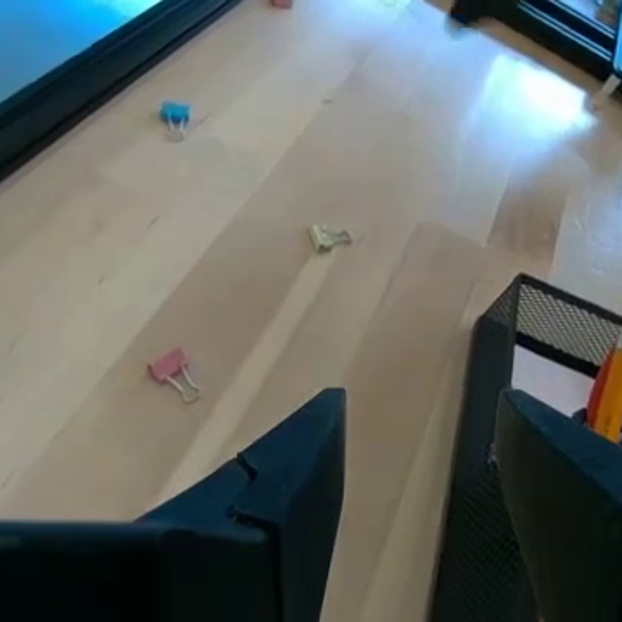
Pushed sideways the long way to the frame's border, which border does the blue clip @ (175,114) hit, right or left?
Answer: Right
If someone at the camera is told to take the rightmost of the two, which do they pick, the pale clip @ (329,237) or the blue clip @ (175,114)?
Answer: The pale clip
Would the pink clip @ (173,367) have a bigger row number than the pale clip @ (329,237) in an image array where row 0 is the top?
Answer: Yes
Sliding the pink clip @ (173,367) away from the pale clip @ (329,237)? Push it right or left, as the camera sees it?
Answer: Left
